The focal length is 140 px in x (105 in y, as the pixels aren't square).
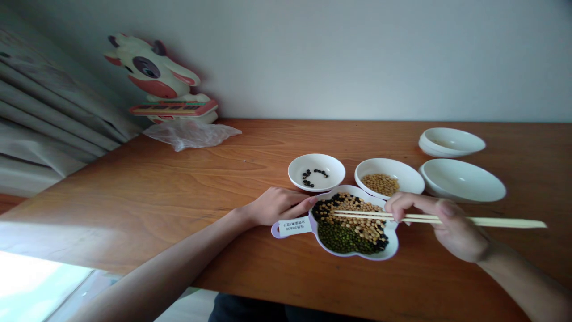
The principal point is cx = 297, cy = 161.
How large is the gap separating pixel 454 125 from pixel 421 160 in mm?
269

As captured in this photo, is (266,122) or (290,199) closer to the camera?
(290,199)

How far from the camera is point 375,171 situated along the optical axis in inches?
12.50

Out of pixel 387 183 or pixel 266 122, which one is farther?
pixel 266 122

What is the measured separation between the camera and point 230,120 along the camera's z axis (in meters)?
0.555

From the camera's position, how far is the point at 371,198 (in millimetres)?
259

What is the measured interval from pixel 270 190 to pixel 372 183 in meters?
0.217

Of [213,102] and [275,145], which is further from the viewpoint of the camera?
[213,102]

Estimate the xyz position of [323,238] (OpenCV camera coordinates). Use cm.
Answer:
(4.2, 16.2, 22.1)

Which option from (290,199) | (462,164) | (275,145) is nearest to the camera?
(290,199)

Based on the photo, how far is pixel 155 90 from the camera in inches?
16.94

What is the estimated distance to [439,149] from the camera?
33.1 cm

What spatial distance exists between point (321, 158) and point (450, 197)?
242 mm

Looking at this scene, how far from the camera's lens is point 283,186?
0.323 meters

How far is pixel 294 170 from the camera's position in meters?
0.306

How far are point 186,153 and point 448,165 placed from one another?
2.229 feet

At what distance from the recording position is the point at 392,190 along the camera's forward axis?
28.8 centimetres

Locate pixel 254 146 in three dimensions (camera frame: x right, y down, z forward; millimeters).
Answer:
(-132, -65, 437)

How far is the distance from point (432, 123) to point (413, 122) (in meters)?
0.059

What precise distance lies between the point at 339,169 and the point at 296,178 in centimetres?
9.8

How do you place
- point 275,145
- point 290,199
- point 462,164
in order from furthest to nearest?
point 275,145 > point 462,164 > point 290,199

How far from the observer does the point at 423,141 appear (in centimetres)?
35.6

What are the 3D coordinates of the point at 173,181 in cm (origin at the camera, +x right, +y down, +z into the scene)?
(-31.4, 6.8, 35.3)
